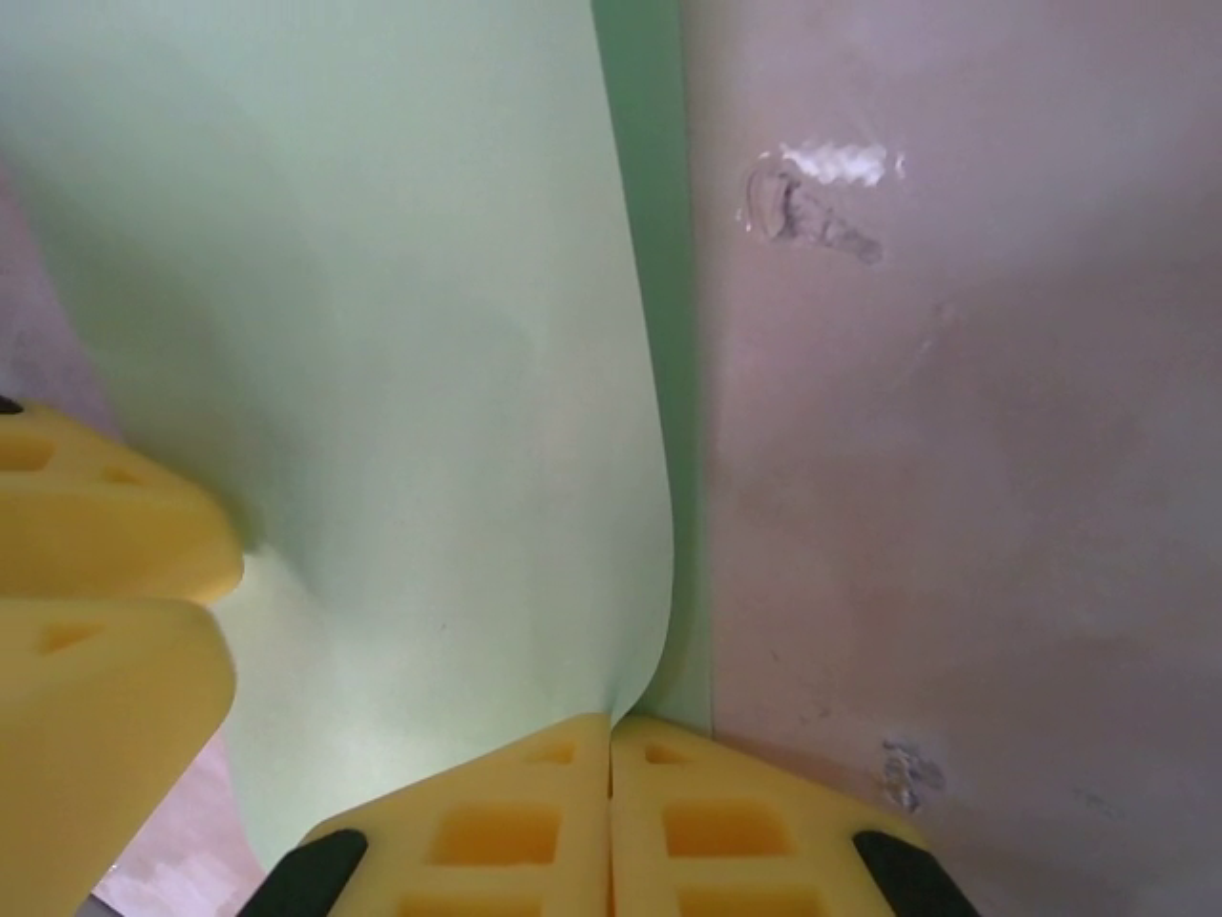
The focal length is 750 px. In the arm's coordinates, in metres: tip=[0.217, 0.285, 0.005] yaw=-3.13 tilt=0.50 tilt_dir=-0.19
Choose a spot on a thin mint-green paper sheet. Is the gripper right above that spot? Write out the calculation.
Thin mint-green paper sheet: pixel (333, 224)
Going straight down, the gripper lands at: (616, 750)
Error right in the image ≈ -0.034 m
Error up in the image ≈ 0.062 m
Image right, in the arm's axes = (cos(yaw), sin(yaw)) = (cos(-3.13), sin(-3.13)) = (-1.000, -0.012)
Image up, in the arm's axes = (-sin(yaw), cos(yaw)) = (0.012, -1.000)
Move = error right × image right + error up × image up = -0.034 × (-1.000, -0.012) + 0.062 × (0.012, -1.000) = (0.035, -0.062) m
New position = tip + move = (0.217, 0.285) + (0.035, -0.062) = (0.252, 0.223) m
Distance to move = √(0.035² + (-0.062)²) = 0.071 m
Lined up (within 0.02 m)? 0.071 ≥ 0.02, so no
